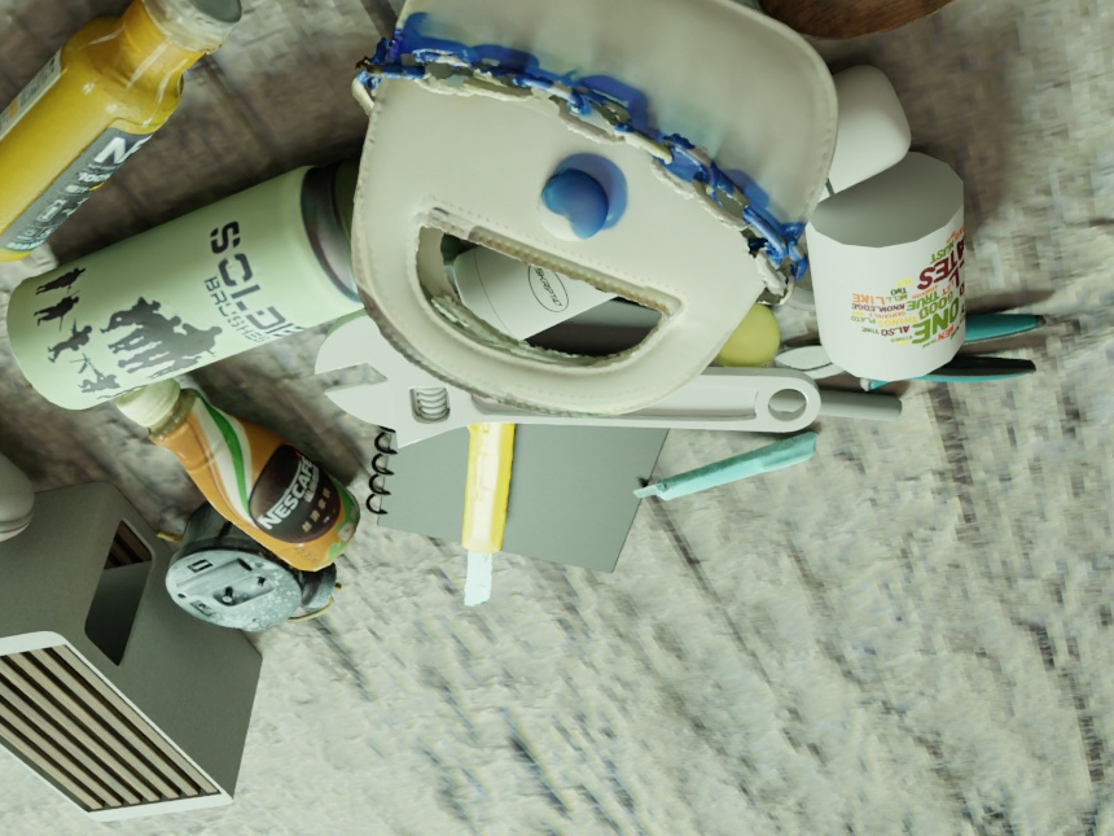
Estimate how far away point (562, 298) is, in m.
0.549
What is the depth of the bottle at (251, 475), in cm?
71.8
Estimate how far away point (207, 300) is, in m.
0.565
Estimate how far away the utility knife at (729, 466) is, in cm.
73.2
